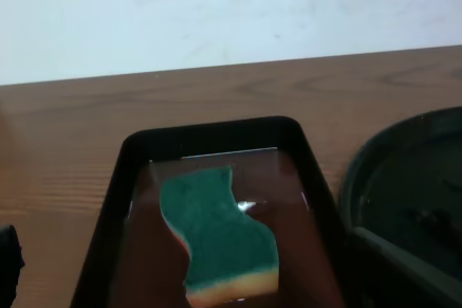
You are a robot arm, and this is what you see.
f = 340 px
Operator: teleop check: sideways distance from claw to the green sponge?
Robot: 3.4 centimeters to the right
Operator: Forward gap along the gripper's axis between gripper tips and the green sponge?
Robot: 11.9 centimeters
